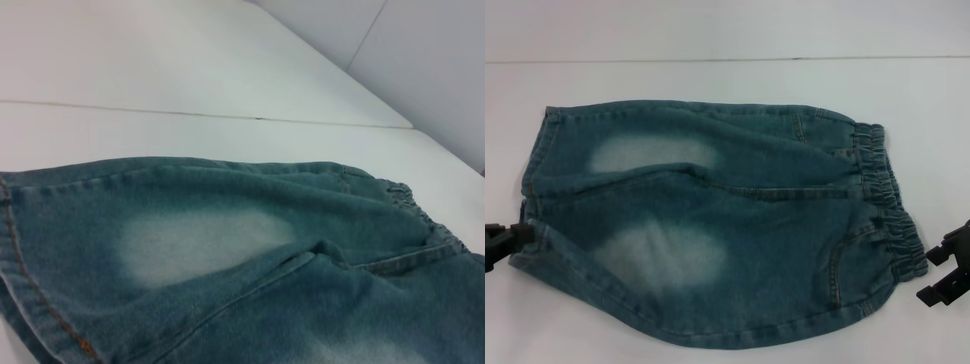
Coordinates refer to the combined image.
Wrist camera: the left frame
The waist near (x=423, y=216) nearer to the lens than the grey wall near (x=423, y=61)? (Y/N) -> Y
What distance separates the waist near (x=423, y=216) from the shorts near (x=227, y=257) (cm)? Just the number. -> 29.8
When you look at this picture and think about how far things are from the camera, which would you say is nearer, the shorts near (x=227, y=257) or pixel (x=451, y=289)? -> shorts near (x=227, y=257)
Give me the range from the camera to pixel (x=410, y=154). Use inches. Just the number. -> 31.4
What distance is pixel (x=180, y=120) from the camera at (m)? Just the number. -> 0.539
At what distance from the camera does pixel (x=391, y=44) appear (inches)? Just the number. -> 40.8
